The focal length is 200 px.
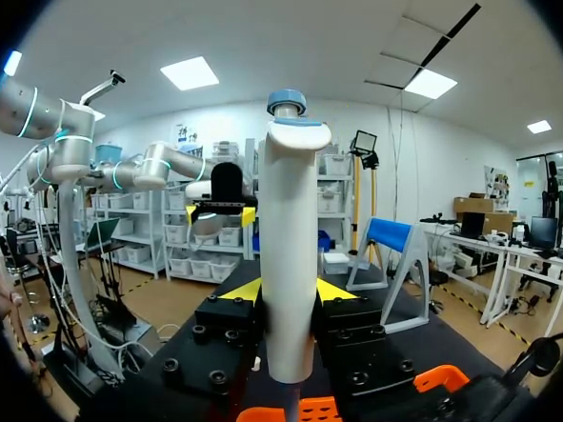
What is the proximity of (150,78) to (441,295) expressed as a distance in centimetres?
453.2

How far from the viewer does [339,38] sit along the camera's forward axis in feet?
4.293

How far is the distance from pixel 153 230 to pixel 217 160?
1.368 m

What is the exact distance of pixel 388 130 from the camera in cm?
258.2

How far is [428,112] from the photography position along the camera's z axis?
7.971ft

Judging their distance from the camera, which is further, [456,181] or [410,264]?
[456,181]

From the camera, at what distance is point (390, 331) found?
0.371 metres

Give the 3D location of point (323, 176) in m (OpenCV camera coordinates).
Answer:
(0.459, -0.377, 2.157)

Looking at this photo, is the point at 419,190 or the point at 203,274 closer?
the point at 203,274

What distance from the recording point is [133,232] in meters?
2.787

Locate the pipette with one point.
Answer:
(289, 271)

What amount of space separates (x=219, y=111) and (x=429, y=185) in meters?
3.520

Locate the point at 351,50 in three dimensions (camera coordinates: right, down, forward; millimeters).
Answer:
(693, -1629, 1454)

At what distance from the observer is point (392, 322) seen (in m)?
0.417

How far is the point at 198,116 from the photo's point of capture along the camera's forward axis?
2.784 meters

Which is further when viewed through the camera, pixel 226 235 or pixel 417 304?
pixel 226 235

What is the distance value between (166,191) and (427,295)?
290.0 centimetres

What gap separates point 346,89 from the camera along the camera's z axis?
7.468ft
